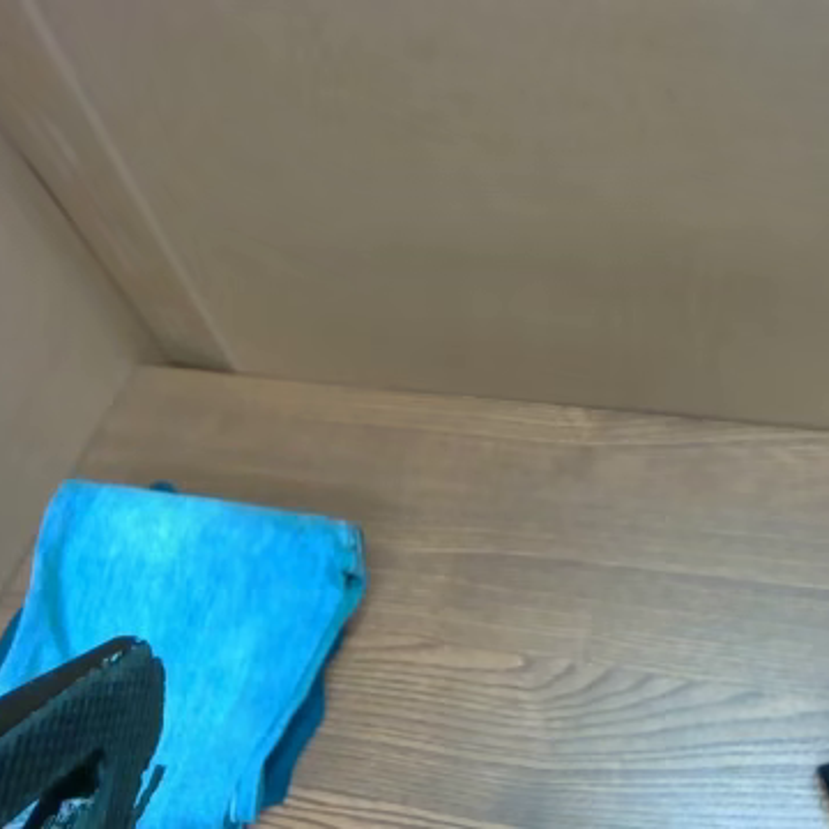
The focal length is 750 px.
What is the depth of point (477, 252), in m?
0.601
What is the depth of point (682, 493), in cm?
68.7
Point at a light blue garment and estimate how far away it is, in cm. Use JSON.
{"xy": [213, 576], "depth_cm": 56.1}
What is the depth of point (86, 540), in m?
0.573
